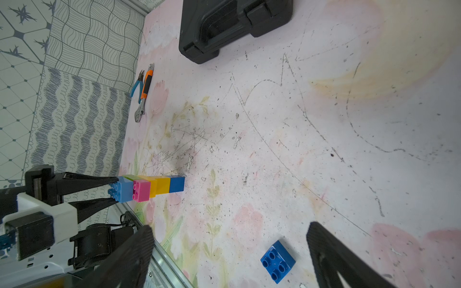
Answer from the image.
In the left-right direction, the toy blocks at (149, 187) is displaced from the claw by 15.0 centimetres left.
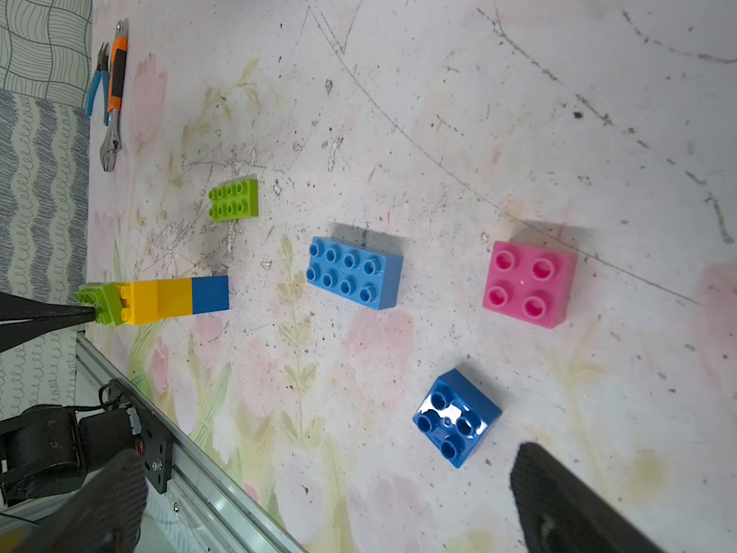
In the left-right direction, the dark blue square at (456, 417) is displaced from the claw by 6.8 centimetres right.
